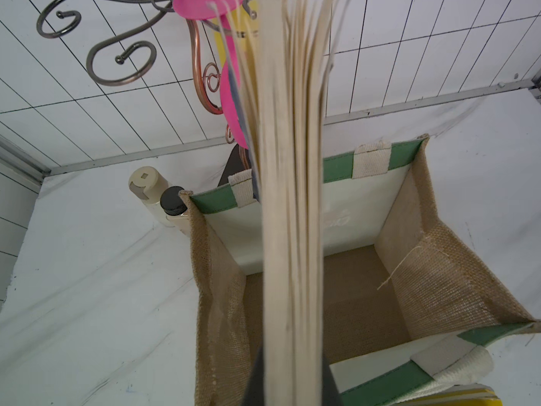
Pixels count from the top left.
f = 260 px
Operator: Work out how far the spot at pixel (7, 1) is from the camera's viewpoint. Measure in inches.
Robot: Around 14.4 in.
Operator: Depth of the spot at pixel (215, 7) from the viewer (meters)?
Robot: Around 0.213 m.
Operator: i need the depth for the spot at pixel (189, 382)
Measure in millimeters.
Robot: Around 390 mm.
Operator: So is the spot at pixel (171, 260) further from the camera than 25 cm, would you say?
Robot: Yes.
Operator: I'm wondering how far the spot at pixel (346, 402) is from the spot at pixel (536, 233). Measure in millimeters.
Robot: Around 469 mm.
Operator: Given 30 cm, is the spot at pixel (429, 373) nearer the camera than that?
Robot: Yes.
